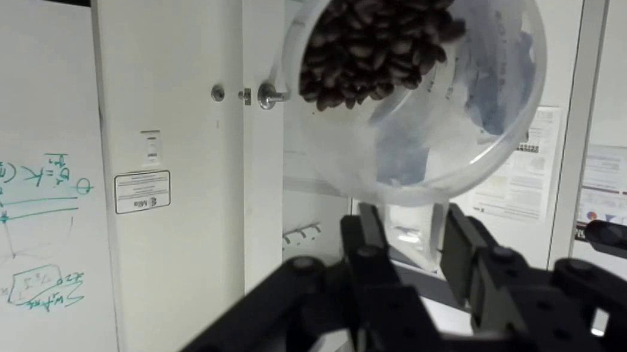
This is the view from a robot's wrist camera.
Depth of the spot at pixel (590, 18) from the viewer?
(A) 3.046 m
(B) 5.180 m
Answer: (A)
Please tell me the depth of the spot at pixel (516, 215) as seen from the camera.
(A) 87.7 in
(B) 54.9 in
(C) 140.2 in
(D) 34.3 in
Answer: (C)
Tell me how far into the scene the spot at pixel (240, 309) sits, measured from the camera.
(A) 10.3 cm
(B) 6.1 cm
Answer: (A)
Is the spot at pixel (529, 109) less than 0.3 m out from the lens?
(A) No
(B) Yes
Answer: (B)
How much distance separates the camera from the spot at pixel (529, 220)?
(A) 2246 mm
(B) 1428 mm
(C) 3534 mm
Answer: (C)
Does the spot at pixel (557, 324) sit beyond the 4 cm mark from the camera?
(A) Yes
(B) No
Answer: (A)
